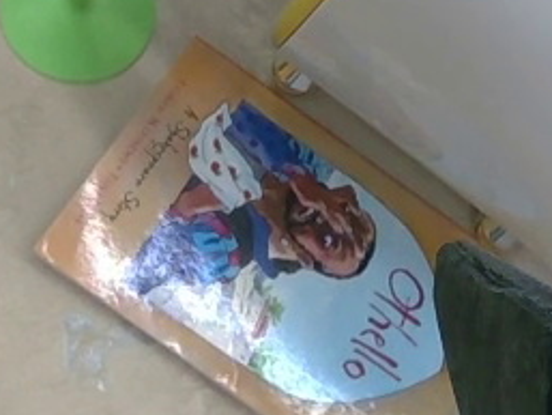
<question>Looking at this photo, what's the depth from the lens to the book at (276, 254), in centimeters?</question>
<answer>It's roughly 39.5 cm from the lens.</answer>
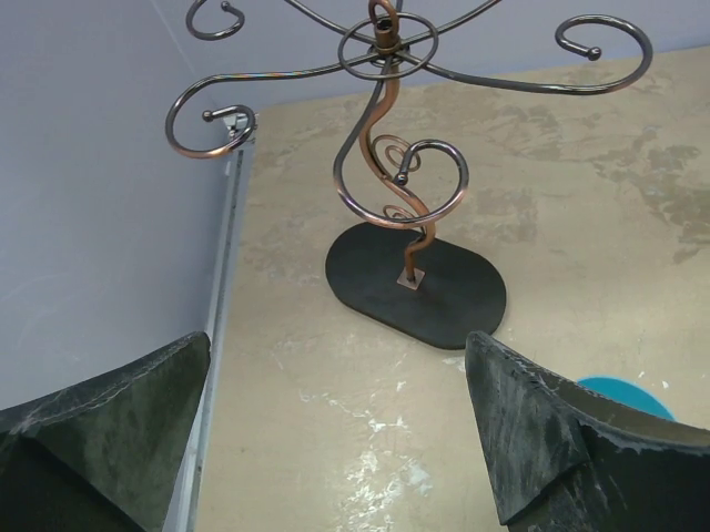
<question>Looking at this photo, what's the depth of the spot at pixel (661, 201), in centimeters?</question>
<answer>It's roughly 51.2 cm from the lens.</answer>
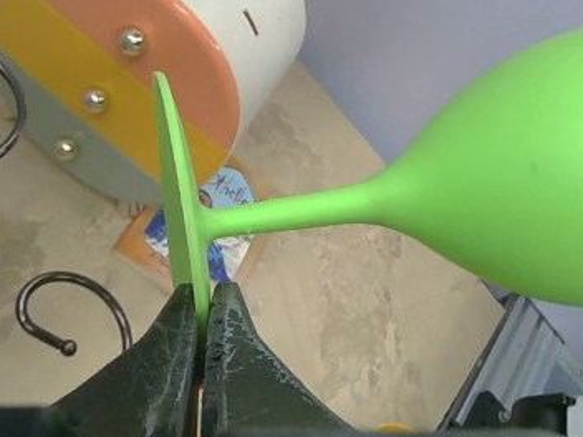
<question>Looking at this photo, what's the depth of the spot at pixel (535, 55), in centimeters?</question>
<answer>It's roughly 15.8 cm from the lens.</answer>
